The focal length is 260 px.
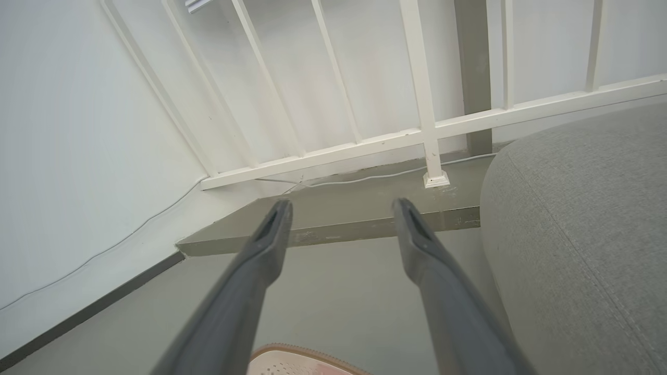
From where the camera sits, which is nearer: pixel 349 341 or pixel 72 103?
pixel 349 341

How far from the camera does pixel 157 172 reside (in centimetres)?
89.0

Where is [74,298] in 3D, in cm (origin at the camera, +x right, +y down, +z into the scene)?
(-91.9, 39.4, 86.2)

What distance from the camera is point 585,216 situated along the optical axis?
23.5 centimetres

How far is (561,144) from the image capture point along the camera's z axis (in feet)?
1.052

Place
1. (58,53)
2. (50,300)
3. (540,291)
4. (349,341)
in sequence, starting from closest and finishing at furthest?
1. (540,291)
2. (349,341)
3. (58,53)
4. (50,300)

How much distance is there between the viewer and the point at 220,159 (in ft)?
3.224

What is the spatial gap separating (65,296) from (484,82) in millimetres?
1551

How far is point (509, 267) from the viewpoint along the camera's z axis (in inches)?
12.82

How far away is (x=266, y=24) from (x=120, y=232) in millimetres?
882

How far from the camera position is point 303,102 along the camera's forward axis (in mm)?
968

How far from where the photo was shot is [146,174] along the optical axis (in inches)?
34.42

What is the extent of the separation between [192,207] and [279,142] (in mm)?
429

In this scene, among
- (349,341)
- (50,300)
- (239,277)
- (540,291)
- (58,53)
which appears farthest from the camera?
(50,300)

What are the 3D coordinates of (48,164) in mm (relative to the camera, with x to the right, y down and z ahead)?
(-858, -71, 727)

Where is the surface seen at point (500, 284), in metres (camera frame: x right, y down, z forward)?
(0.253, 0.147, 0.383)

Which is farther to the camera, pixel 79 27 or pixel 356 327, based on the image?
pixel 79 27

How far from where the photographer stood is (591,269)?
0.674 feet

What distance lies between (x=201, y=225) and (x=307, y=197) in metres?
0.452

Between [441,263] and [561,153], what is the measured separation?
34.6cm

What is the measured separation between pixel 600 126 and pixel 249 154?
2.795 ft

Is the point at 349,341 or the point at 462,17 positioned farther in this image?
the point at 462,17

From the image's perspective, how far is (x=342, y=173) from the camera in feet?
3.437
